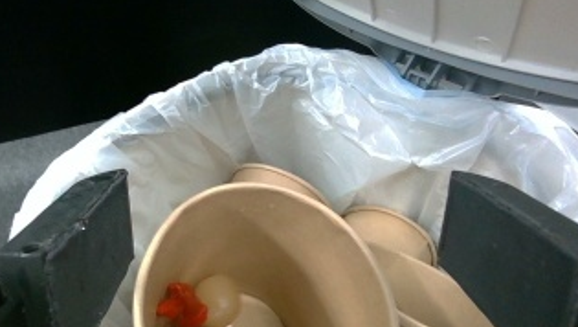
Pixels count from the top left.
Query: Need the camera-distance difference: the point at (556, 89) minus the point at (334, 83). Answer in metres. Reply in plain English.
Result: Looks like -0.058 metres.
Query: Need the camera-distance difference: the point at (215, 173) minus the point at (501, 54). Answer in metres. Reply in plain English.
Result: Looks like 0.055 metres.
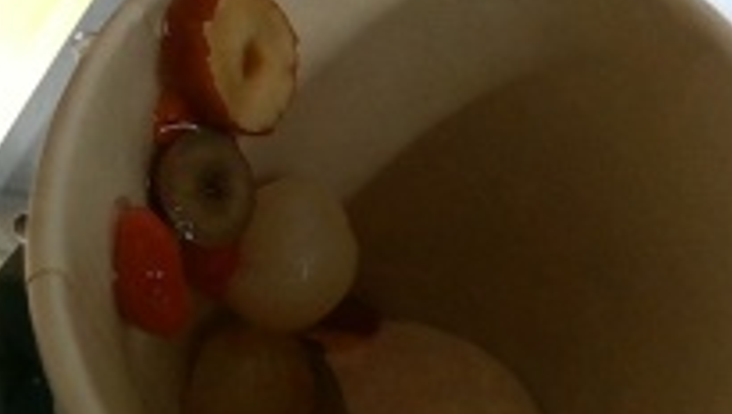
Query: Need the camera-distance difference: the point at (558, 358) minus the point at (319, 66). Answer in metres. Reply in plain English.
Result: Looks like 0.026 metres.
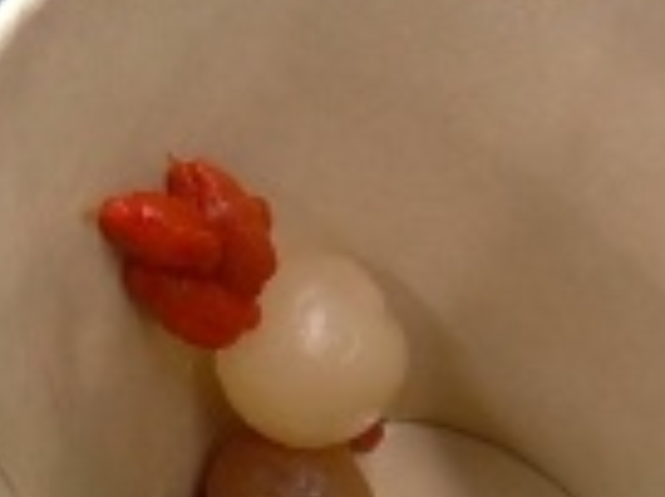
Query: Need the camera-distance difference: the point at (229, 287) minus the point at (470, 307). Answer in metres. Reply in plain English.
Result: Looks like -0.036 metres.
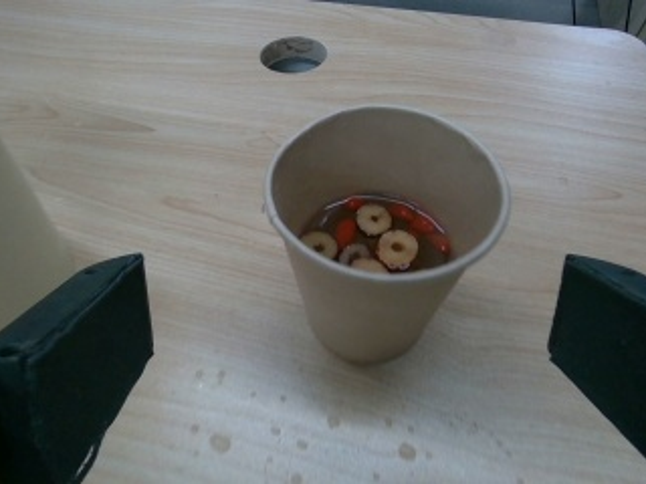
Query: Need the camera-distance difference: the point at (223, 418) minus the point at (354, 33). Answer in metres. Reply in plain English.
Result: Looks like -0.168 metres.
